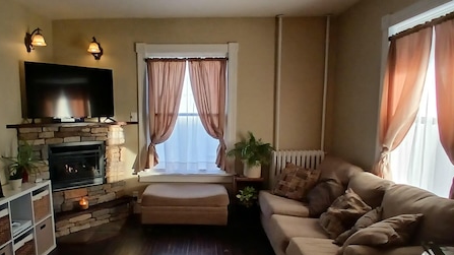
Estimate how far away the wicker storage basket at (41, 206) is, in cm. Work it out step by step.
Edges: (48, 190), (35, 223)
Physical size ≈ 34.7 cm
Apparent size = √((48 - 35)² + (223 - 190)²) = 35 px
Focal length ≈ 320 px
Distance from the camera = focal length · physical size / apparent size = 320 · 34.7 / 35 = 317.3 cm
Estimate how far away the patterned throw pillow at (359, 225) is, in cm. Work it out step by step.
Edges: (332, 242), (382, 210)
Physical size ≈ 43.9 cm
Apparent size = √((382 - 332)² + (242 - 210)²) = 59 px
Distance from the camera = focal length · physical size / apparent size = 320 · 43.9 / 59 = 238.1 cm
